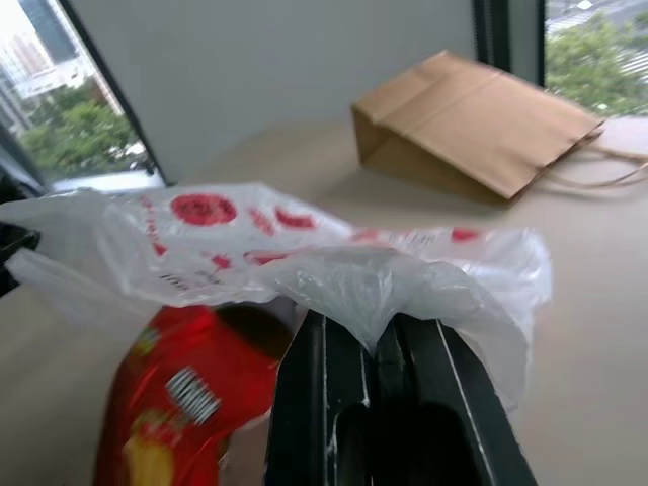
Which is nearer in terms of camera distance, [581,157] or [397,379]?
[397,379]

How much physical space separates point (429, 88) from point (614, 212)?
24.8 cm

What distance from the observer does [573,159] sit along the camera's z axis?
395 mm

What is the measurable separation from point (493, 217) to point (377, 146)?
0.18 meters

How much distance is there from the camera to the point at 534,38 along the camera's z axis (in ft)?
2.67

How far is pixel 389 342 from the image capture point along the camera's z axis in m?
0.07

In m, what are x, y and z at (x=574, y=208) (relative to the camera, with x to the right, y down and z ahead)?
(0.223, -0.030, 0.344)

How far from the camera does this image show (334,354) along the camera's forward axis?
64mm

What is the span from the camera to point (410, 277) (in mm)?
75

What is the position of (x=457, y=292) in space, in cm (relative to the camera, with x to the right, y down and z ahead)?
(2.6, 0.9, 7.6)

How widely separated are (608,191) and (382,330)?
37.4cm

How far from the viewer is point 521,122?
1.409 feet

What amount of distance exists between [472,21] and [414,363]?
0.88 m

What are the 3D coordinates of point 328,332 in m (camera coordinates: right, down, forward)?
(0.002, 0.015, 0.068)

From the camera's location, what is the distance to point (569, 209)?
345mm

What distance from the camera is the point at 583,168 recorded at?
381 mm

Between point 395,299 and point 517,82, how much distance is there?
0.50 meters

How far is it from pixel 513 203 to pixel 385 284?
0.35 m

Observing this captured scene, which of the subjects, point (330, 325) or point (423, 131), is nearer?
point (330, 325)

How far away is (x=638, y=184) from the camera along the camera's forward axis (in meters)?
0.34

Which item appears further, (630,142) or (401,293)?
(630,142)
